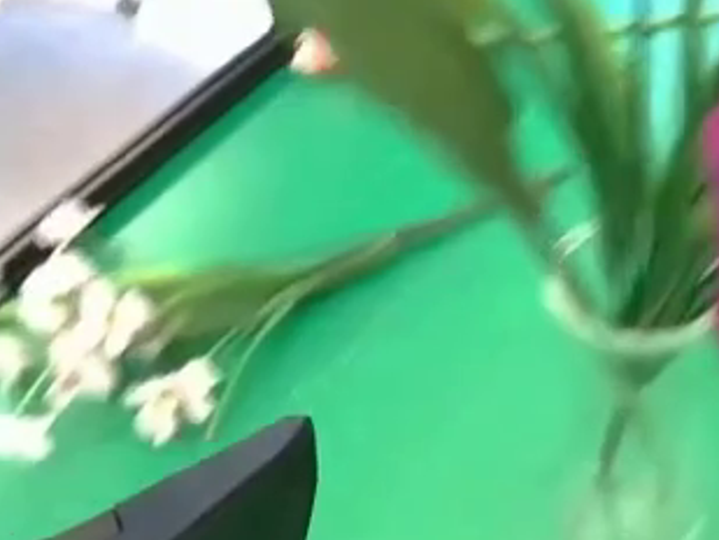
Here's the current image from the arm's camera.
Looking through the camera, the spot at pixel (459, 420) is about 34.2cm away.
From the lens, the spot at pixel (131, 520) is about 7.7cm away.
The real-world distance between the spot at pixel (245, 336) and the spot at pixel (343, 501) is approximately 11.3cm.
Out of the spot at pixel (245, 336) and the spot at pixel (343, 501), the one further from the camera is the spot at pixel (245, 336).
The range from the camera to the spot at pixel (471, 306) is 38.6cm.
